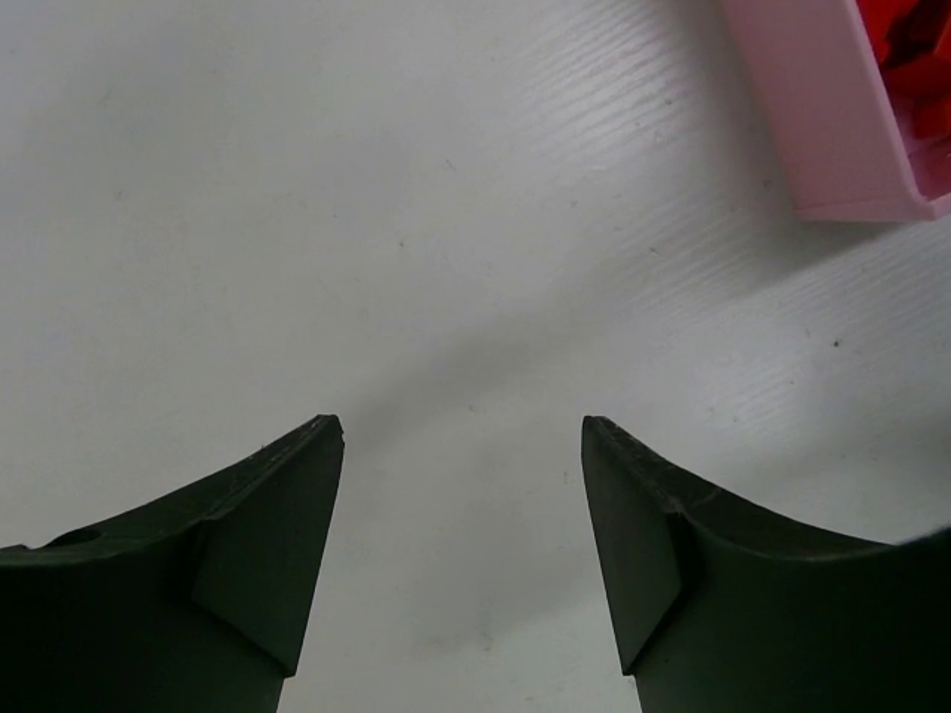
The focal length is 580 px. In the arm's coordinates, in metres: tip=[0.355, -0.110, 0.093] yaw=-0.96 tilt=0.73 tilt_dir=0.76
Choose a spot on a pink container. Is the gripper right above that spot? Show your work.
Pink container: at (856, 164)
Spot straight below the gripper: (492, 373)
Error right in the picture: about 0.100 m
Error up in the picture: about 0.067 m
Picture right, in the arm's axes = (cos(yaw), sin(yaw)) = (cos(-0.96), sin(-0.96)) = (0.574, -0.819)
Picture up, in the arm's axes = (-sin(yaw), cos(yaw)) = (0.819, 0.574)
Move = error right * picture right + error up * picture up = 0.100 * (0.574, -0.819) + 0.067 * (0.819, 0.574) = (0.112, -0.043) m
Target = tip + move = (0.355, -0.110) + (0.112, -0.043) = (0.467, -0.153) m
Length of the move = sqrt(0.112^2 + (-0.043)^2) = 0.120 m
Lined up (within 0.02 m)? 0.120 >= 0.02, so no
